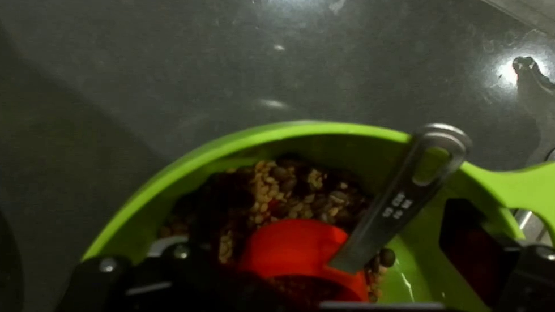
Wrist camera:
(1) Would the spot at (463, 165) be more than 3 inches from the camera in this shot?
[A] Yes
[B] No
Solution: A
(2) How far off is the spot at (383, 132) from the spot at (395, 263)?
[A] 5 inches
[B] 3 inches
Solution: A
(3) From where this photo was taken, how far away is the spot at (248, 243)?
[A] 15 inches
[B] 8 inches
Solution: B
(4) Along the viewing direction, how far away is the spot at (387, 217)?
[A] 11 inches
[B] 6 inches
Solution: B
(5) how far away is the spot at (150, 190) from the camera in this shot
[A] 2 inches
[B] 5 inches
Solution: B
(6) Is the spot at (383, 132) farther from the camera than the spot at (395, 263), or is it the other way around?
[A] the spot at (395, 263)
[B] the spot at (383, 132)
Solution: A
